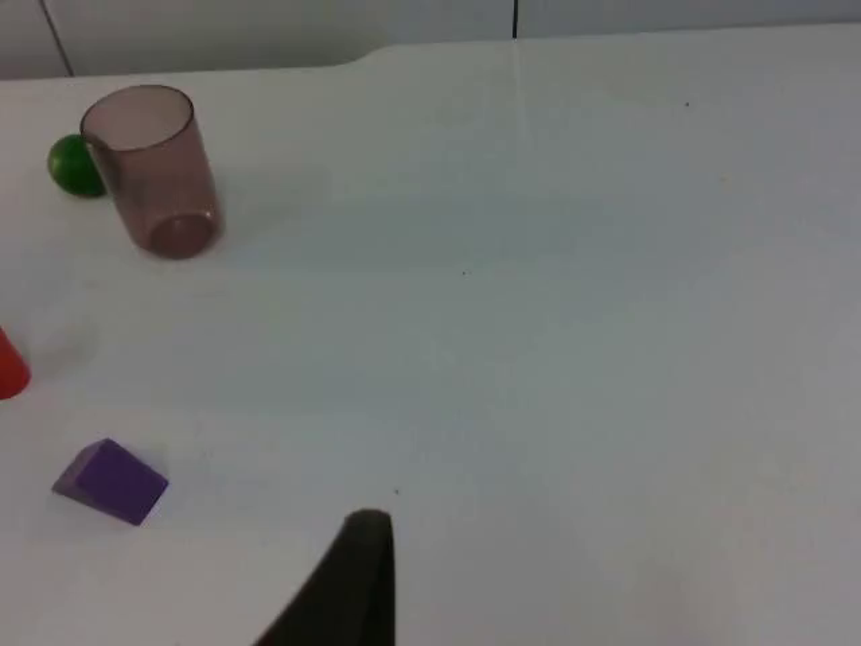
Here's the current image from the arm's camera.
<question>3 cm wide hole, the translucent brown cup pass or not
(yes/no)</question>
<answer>no</answer>
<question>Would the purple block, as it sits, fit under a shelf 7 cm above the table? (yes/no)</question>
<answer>yes</answer>
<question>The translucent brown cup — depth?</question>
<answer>54.3 cm</answer>
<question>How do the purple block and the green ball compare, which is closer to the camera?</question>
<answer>the purple block</answer>
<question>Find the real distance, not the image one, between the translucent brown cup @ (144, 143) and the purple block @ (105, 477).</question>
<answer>23.4 cm</answer>
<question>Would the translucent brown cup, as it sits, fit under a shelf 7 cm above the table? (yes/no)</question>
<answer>no</answer>
